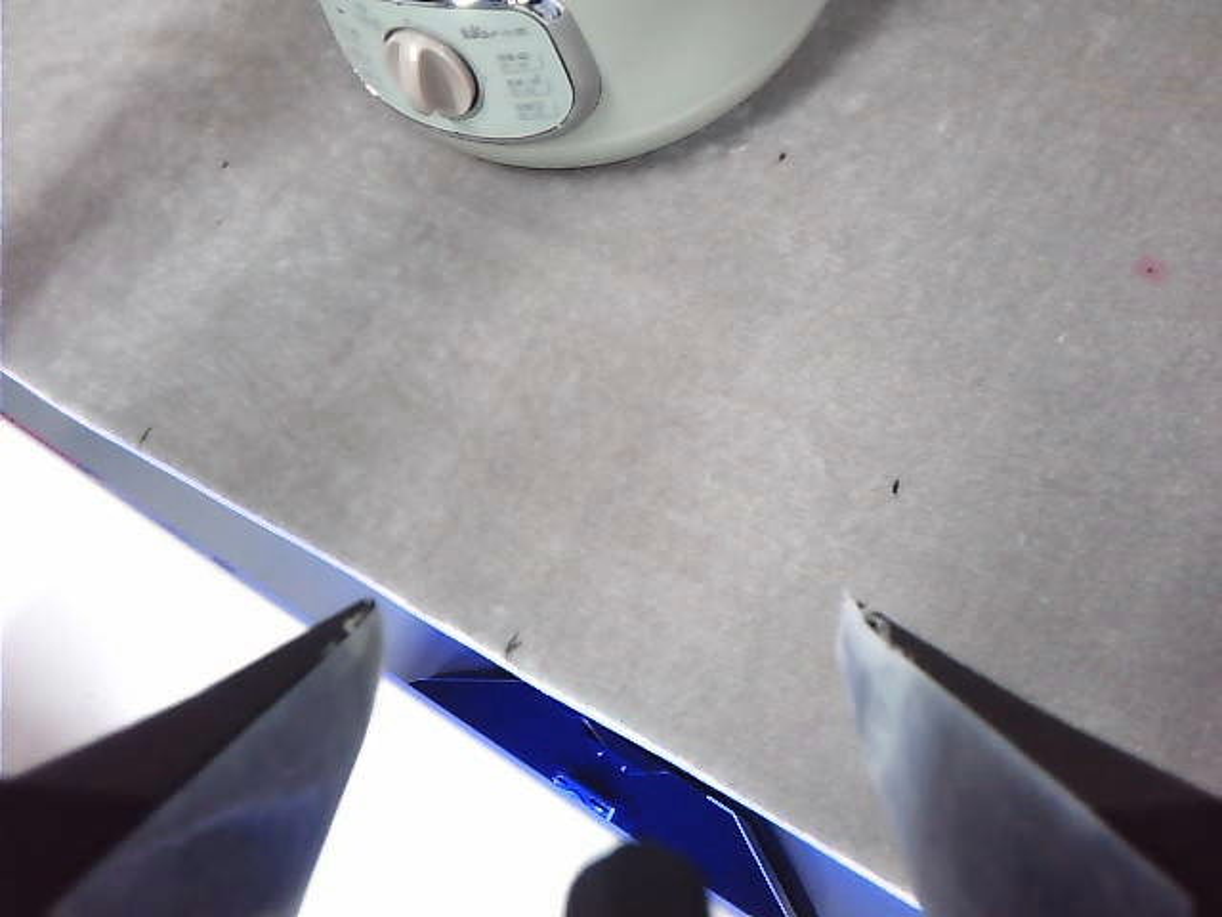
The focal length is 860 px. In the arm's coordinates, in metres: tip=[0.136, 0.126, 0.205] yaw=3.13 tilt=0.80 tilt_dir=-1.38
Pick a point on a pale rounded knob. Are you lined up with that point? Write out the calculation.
Pale rounded knob: pixel (430, 71)
Going straight down, the gripper lands at: (733, 741)
Gap right in the image ≈ -0.097 m
Gap up in the image ≈ 0.236 m
Image right, in the arm's axes = (cos(yaw), sin(yaw)) = (cos(3.13), sin(3.13)) = (-1.000, 0.012)
Image up, in the arm's axes = (-sin(yaw), cos(yaw)) = (-0.012, -1.000)
Move = gap right × image right + gap up × image up = -0.097 × (-1.000, 0.012) + 0.236 × (-0.012, -1.000) = (0.094, -0.237) m
New position = tip + move = (0.136, 0.126) + (0.094, -0.237) = (0.230, -0.111) m
Distance to move = √(0.094² + (-0.237)²) = 0.255 m
Lined up (within 0.02 m)? 0.255 ≥ 0.02, so no
